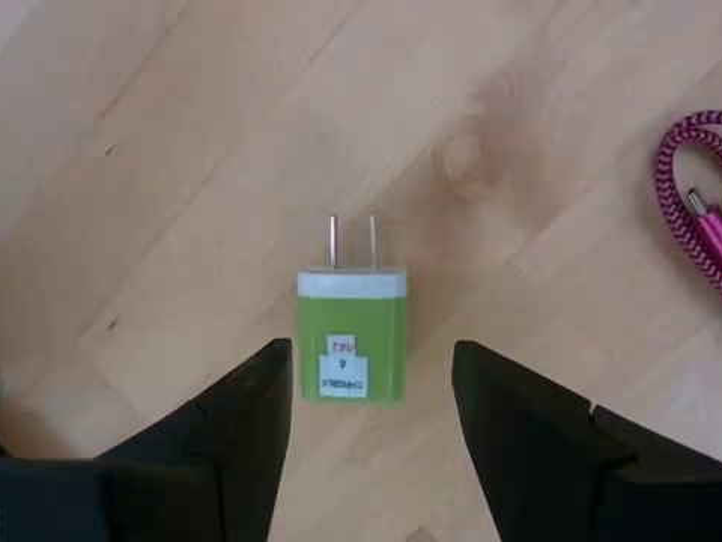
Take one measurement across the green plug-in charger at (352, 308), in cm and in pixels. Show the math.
Real span ~ 2.9 cm
Edge pixels: (298, 308), (406, 308)
Span in pixels = 406 - 298 = 108 px
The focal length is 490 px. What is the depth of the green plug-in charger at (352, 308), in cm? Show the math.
Depth = focal length * real span / span in pixels = 490 * 2.9 / 108 = 13.2 cm
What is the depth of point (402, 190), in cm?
15.9
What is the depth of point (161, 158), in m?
0.169
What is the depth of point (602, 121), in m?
0.149
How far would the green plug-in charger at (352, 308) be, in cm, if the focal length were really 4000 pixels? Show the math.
Depth = focal length * real span / span in pixels = 4000 * 2.9 / 108 = 107.4 cm
